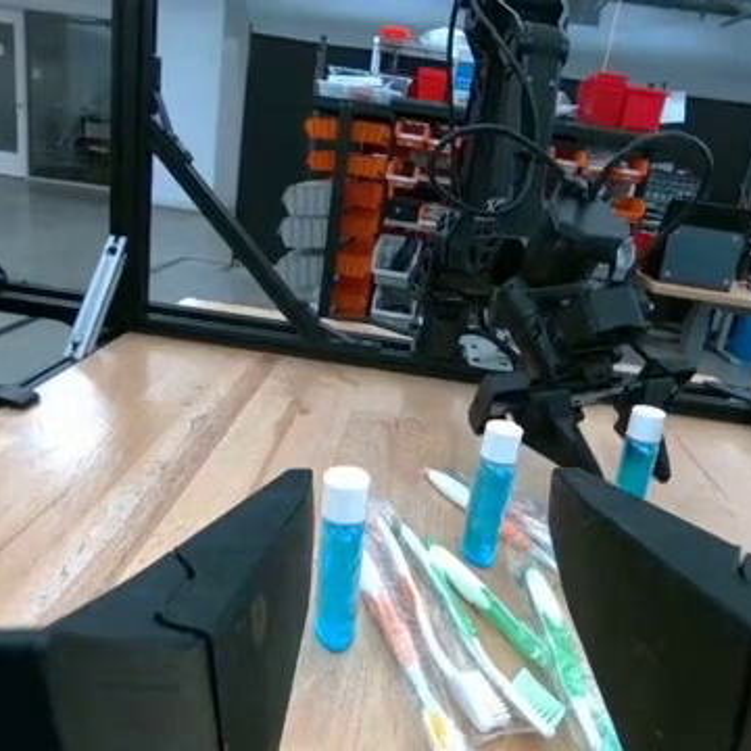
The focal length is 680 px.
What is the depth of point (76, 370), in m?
0.650
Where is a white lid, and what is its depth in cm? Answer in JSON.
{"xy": [647, 437], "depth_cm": 44.7}
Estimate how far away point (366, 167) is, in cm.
270.0
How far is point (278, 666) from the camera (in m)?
0.082
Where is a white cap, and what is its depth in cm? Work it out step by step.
Position in the image: (347, 478)
Edge pixels: (344, 523), (347, 466)
Size in the image = sqrt((347 - 344)**2 + (523 - 466)**2) = 57 px
Actual size ~ 2.6 cm
Distance = focal length * actual size / size in the image = 680 * 2.6 / 57 = 31.0 cm
